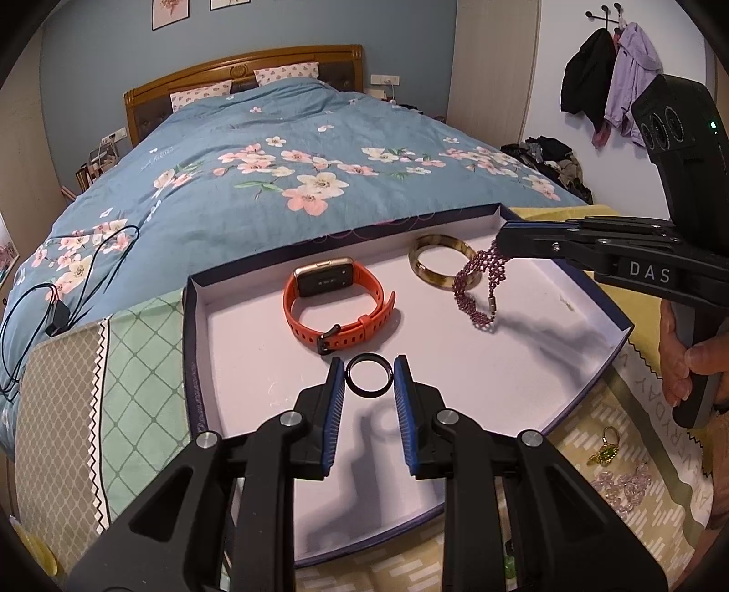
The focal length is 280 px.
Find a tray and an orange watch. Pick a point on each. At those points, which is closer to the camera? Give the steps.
Tray: pixel (520, 375), depth ≈ 16.1 cm
Orange watch: pixel (325, 276), depth ≈ 19.3 cm
Compare the depths: 16.1 < 19.3
Answer: tray
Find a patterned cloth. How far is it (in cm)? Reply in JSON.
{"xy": [140, 401], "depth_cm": 13.1}
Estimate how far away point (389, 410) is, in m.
0.146
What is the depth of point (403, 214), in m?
0.433
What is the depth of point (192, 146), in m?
0.641
